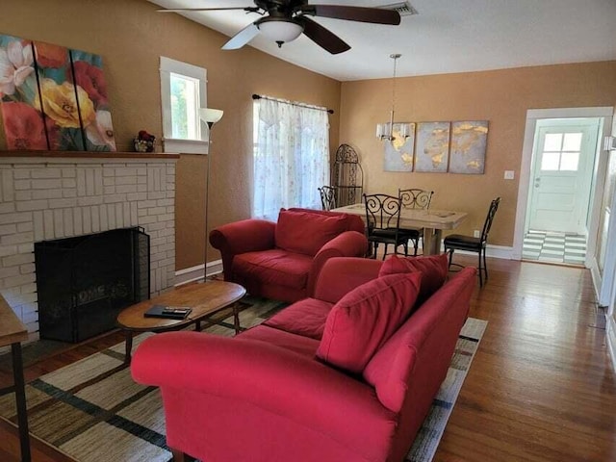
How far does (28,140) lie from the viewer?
108 inches

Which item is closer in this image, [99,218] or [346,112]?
[99,218]

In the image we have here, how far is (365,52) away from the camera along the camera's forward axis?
194 inches

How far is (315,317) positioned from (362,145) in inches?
197

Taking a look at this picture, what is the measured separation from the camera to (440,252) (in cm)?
557

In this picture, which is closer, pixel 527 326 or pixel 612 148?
pixel 527 326

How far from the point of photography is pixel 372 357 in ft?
4.64

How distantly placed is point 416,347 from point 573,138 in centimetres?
795

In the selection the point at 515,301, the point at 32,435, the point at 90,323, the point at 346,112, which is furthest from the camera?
the point at 346,112

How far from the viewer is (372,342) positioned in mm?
1424

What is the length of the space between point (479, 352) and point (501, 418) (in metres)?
0.77

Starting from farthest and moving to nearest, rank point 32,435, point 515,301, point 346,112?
point 346,112
point 515,301
point 32,435

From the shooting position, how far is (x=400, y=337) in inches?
52.5

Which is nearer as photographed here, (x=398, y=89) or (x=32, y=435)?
(x=32, y=435)

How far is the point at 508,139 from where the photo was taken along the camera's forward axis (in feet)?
18.6

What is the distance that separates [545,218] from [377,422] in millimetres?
8215

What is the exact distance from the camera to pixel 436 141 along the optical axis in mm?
6129

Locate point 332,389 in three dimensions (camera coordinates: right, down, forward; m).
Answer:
(0.07, 0.48, 1.25)

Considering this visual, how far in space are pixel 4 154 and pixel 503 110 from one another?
18.6 feet

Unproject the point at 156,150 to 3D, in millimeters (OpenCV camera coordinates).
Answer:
(-1397, -741, 3771)

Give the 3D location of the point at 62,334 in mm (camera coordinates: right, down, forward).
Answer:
(-1727, 726, 2873)

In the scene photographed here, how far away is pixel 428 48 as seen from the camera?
4676 millimetres

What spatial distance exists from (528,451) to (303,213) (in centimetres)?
260
